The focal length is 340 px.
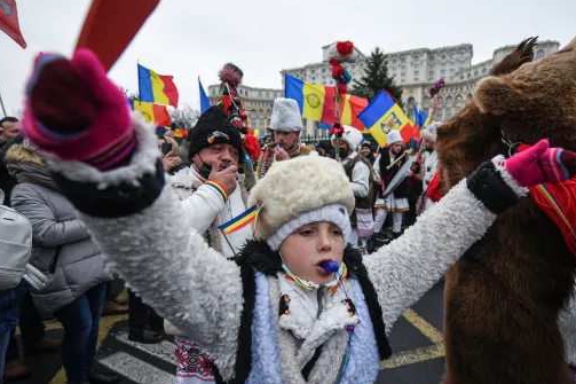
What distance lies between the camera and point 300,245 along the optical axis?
1201 millimetres

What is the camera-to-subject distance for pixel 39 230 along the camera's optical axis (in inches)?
99.0

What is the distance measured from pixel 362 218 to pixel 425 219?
404 cm

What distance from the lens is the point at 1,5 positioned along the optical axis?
5037mm

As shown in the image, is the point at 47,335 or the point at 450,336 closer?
the point at 450,336

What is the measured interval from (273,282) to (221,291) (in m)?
0.21

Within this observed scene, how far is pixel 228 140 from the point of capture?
213 centimetres

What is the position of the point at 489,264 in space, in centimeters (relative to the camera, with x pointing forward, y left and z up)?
(126, -81, -29)

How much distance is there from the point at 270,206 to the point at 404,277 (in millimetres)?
582

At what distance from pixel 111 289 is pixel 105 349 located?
6.03 ft

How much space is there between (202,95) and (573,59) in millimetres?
5941

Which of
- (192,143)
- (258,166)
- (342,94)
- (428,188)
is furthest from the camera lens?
(342,94)

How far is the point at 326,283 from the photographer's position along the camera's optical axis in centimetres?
120

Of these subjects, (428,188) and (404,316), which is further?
(404,316)

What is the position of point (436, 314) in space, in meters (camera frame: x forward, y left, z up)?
(4.05, -1.91, -1.57)

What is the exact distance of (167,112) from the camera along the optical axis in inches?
461

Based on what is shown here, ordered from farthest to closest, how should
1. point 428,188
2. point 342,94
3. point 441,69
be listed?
point 441,69, point 342,94, point 428,188

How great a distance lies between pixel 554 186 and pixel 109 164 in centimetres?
139

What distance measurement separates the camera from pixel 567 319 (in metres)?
1.53

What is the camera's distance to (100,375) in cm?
307

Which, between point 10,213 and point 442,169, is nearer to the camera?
point 442,169

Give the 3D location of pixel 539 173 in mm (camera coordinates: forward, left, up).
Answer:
(973, -791, 58)

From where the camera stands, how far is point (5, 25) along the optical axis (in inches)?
171
